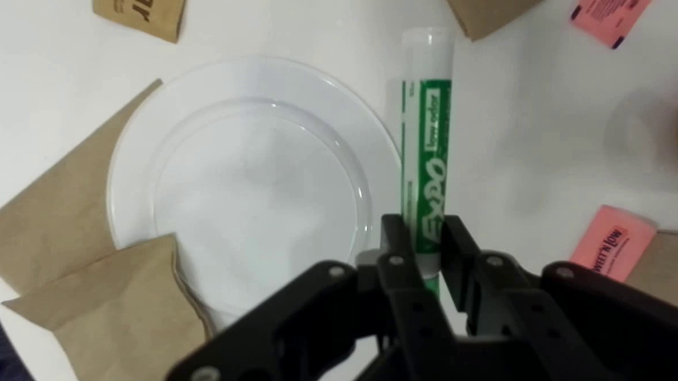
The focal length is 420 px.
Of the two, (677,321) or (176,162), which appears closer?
(677,321)

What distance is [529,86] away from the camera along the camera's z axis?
0.247m

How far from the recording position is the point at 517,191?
10.24 inches

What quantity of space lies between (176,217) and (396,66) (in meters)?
0.162

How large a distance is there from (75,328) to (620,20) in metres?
0.379

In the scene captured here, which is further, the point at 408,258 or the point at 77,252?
the point at 77,252

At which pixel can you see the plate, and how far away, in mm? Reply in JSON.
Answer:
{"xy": [260, 78], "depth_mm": 245}

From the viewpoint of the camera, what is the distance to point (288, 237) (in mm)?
265

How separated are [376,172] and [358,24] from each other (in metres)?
0.086

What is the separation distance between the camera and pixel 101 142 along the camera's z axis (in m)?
0.254

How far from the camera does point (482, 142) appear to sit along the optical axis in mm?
254

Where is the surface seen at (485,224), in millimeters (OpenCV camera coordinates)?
(93, 22, 265)

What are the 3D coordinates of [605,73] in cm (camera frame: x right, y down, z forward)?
(15.6, -6.8, 24.5)

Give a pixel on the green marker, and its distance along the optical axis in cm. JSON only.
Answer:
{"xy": [426, 145], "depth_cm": 15.1}

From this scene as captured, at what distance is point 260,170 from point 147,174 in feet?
0.224

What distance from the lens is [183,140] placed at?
25.3 centimetres

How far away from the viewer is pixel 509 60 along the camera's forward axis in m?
0.244

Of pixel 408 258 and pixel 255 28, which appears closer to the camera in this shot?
pixel 408 258

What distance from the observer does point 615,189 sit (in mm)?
259
